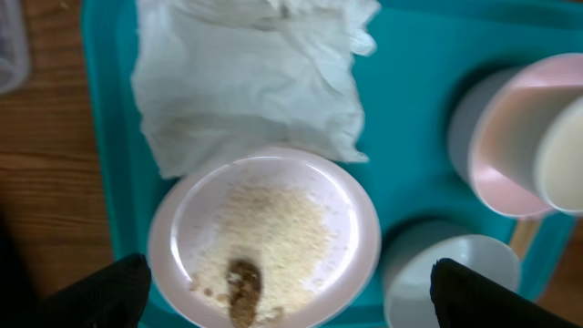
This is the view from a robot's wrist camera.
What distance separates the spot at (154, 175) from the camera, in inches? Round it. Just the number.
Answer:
9
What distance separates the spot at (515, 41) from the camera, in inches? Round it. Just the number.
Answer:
9
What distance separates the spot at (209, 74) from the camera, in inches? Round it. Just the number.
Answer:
7
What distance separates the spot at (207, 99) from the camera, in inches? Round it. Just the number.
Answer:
8
